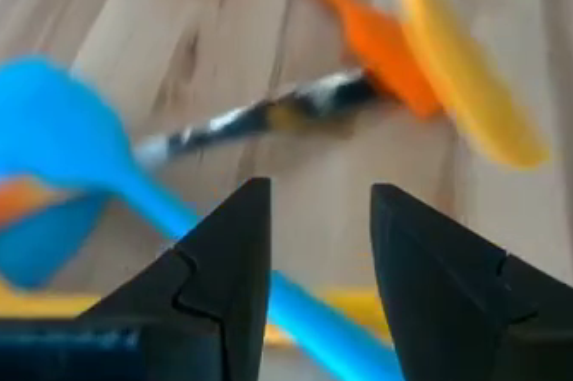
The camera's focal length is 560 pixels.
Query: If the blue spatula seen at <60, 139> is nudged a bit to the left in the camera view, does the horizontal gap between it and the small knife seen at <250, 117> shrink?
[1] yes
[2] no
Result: 2
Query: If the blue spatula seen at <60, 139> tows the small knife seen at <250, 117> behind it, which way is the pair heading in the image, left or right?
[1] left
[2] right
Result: 1
